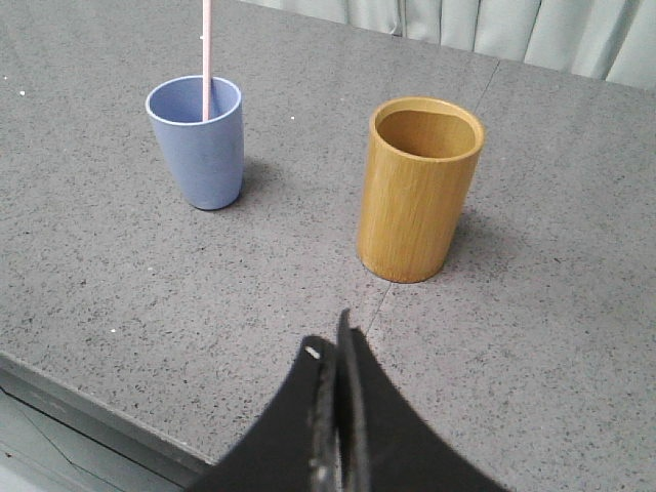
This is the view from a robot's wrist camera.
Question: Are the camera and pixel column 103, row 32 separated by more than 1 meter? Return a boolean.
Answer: False

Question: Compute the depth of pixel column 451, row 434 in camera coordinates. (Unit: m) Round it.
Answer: 0.34

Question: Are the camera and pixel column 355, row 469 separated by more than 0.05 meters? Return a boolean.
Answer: True

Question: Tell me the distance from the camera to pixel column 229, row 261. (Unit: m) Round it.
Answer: 0.44

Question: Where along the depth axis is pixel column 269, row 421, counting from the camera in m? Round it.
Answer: 0.08

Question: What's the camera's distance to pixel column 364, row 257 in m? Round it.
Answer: 0.43

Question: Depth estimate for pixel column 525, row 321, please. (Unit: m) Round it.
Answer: 0.40

